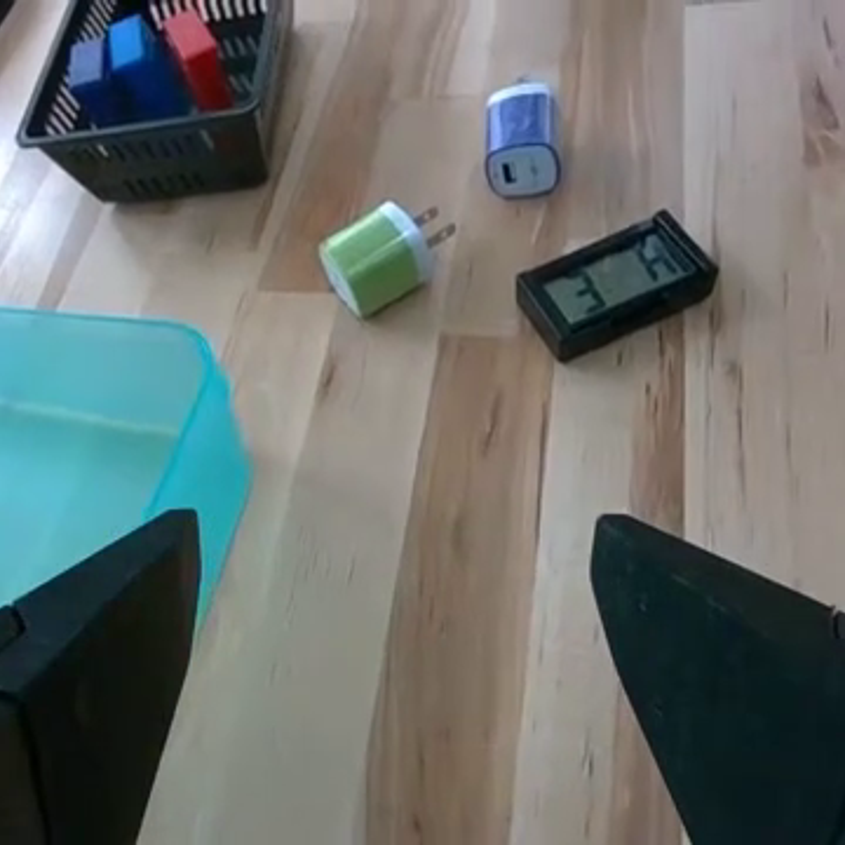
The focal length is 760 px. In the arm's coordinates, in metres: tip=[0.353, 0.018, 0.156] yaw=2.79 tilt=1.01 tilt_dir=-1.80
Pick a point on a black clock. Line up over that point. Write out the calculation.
Black clock: at (616, 282)
Going straight down, the gripper lands at: (465, 785)
Gap right in the image ~ 0.073 m
Gap up in the image ~ 0.158 m
Image right, in the arm's axes = (cos(yaw), sin(yaw)) = (cos(2.79), sin(2.79)) = (-0.939, 0.344)
Image up, in the arm's axes = (-sin(yaw), cos(yaw)) = (-0.344, -0.939)
Move = gap right * image right + gap up * image up = 0.073 * (-0.939, 0.344) + 0.158 * (-0.344, -0.939) = (-0.123, -0.123) m
New position = tip + move = (0.353, 0.018) + (-0.123, -0.123) = (0.230, -0.105) m
Length of the move = sqrt((-0.123)**2 + (-0.123)**2) = 0.174 m
Lined up before the move (within 0.02 m)? 0.174 >= 0.02, so no
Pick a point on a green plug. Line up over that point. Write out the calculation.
Green plug: at (376, 254)
Going straight down, the gripper lands at: (465, 785)
Gap right in the image ~ -0.012 m
Gap up in the image ~ 0.177 m
Image right, in the arm's axes = (cos(yaw), sin(yaw)) = (cos(2.79), sin(2.79)) = (-0.939, 0.344)
Image up, in the arm's axes = (-sin(yaw), cos(yaw)) = (-0.344, -0.939)
Move = gap right * image right + gap up * image up = -0.012 * (-0.939, 0.344) + 0.177 * (-0.344, -0.939) = (-0.050, -0.170) m
New position = tip + move = (0.353, 0.018) + (-0.050, -0.170) = (0.303, -0.152) m
Length of the move = sqrt((-0.050)**2 + (-0.170)**2) = 0.177 m
Lined up before the move (within 0.02 m)? 0.177 >= 0.02, so no
